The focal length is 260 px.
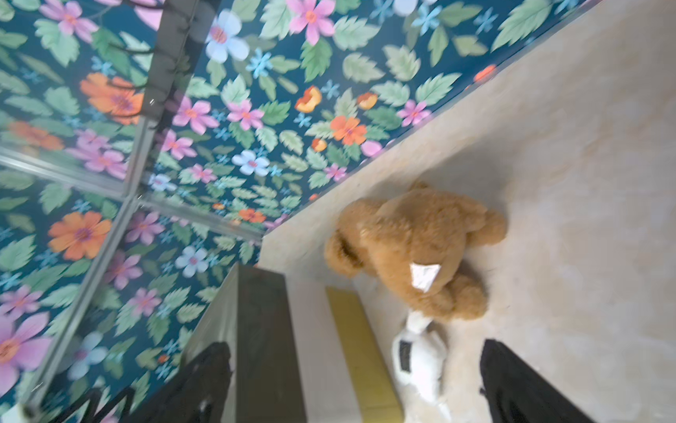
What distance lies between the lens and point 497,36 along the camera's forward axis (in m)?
0.374

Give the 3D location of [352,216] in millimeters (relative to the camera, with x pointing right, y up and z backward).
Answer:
(24, -6, -385)

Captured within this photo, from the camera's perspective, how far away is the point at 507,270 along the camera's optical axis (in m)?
0.296

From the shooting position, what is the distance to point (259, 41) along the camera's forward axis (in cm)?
42.3

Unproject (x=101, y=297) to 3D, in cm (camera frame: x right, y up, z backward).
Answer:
(-61.0, -20.6, -71.1)

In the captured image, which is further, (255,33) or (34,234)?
(34,234)

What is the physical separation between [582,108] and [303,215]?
0.612 metres

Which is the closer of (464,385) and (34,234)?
(464,385)

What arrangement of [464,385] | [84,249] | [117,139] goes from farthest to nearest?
[84,249], [117,139], [464,385]

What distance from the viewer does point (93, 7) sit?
0.389 meters

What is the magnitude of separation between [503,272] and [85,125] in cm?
82.3

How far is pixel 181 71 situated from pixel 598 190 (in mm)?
618

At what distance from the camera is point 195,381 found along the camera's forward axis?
0.257ft

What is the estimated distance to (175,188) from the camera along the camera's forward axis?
788 millimetres

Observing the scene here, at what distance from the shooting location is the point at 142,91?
0.502m

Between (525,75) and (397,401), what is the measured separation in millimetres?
455

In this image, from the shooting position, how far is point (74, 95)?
523mm

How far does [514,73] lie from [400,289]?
348mm

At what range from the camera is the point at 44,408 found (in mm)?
614

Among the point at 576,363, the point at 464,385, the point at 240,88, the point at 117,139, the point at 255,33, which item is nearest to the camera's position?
the point at 576,363

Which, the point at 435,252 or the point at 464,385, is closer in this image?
the point at 435,252

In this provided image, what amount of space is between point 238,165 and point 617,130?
2.234 feet

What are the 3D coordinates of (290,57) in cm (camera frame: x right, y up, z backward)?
(-7.9, 24.1, -44.2)
